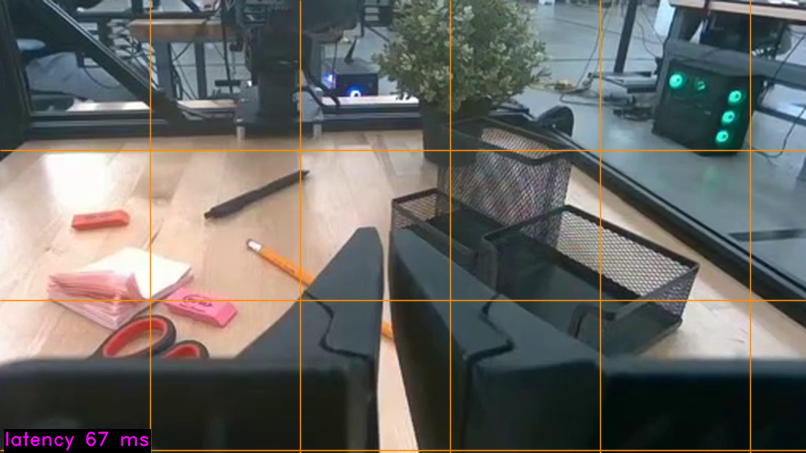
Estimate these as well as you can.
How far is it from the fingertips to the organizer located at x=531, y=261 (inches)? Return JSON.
{"value_in": 13.2}

